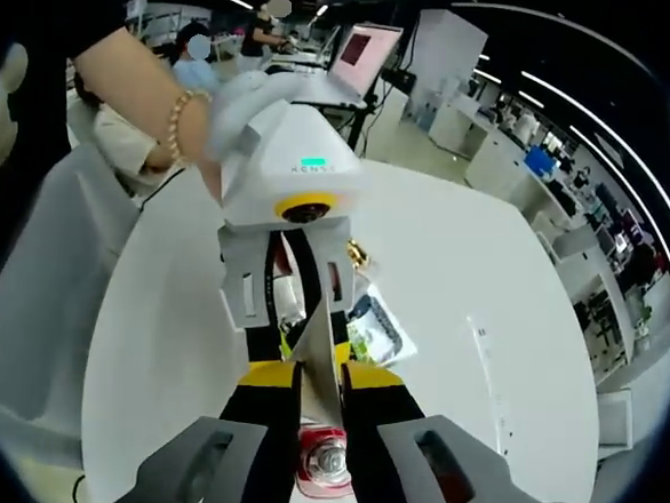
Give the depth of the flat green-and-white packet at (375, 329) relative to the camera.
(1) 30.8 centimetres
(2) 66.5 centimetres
1
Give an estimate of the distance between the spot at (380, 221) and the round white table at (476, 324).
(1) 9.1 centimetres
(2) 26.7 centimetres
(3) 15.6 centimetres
2
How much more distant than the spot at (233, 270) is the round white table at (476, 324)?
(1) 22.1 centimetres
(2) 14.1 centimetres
1
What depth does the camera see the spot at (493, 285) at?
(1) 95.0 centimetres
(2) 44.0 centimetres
2
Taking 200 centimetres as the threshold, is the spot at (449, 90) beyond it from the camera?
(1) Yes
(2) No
1
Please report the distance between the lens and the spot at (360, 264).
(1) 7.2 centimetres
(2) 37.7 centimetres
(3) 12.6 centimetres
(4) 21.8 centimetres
2
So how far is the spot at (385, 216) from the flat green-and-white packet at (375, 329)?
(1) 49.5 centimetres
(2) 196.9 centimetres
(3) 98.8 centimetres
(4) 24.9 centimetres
4
